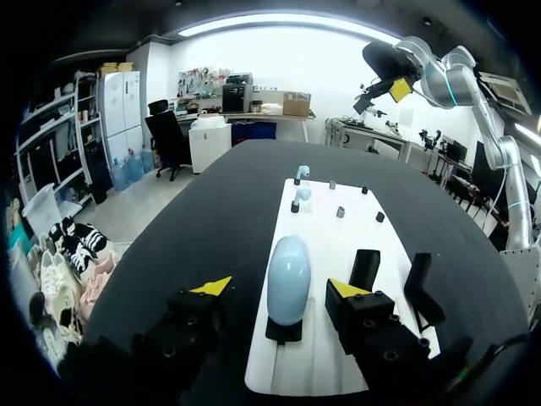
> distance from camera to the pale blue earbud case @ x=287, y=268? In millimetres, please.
Close to 87 millimeters.
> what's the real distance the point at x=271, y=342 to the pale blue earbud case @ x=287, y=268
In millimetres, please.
It comes to 63 millimeters.
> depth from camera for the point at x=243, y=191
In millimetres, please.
I'd say 281 millimeters.
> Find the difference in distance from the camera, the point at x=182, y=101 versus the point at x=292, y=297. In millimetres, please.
Roughly 2413 millimeters farther from the camera.
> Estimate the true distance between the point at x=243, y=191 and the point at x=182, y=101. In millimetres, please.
Straight line: 3552 millimeters.
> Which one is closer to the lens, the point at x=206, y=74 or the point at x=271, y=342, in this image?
The point at x=271, y=342 sits closer.
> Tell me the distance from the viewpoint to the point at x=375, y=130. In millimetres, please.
1889 millimeters or so.
